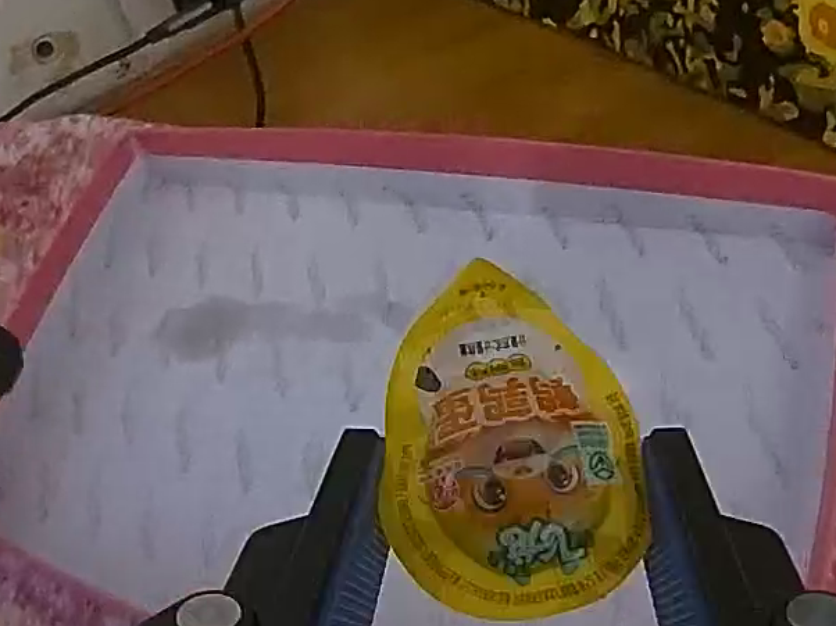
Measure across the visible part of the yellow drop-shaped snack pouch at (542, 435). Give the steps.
True span: about 3.4 cm
Endpoints: (391, 449), (638, 427)
Span in the image = sqrt((638 - 391)^2 + (449 - 427)^2) = 248 px
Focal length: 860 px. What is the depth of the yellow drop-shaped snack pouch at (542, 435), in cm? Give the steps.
Distance from the camera = focal length * true span / span in the image = 860 * 3.4 / 248 = 11.8 cm
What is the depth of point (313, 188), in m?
0.32
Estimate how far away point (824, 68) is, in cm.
30.9
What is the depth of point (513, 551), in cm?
10.4
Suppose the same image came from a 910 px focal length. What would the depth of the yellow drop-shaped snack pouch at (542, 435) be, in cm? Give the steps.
Distance from the camera = focal length * true span / span in the image = 910 * 3.4 / 248 = 12.5 cm
